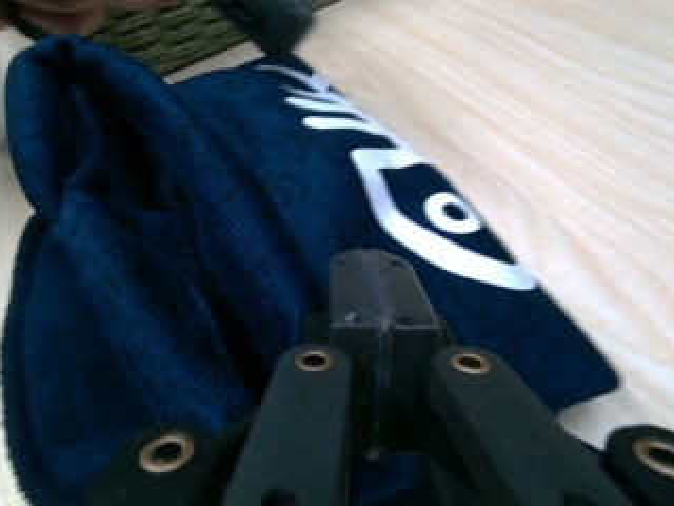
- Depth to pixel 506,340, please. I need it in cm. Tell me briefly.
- Measured from the camera, pixel 506,340 is 13.3 centimeters away.
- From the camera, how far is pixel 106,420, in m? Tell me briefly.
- Along the camera's viewing axis, pixel 106,420 is 0.143 meters out.
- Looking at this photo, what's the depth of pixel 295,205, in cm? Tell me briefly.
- Along the camera's viewing axis, pixel 295,205 is 14.7 centimeters out.
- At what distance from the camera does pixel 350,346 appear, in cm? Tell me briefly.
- Pixel 350,346 appears at a camera distance of 7.8 centimeters.
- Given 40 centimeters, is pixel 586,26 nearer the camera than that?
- yes
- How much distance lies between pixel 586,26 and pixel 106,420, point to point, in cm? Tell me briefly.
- The estimated distance from pixel 106,420 to pixel 586,26 is 33.8 centimeters.
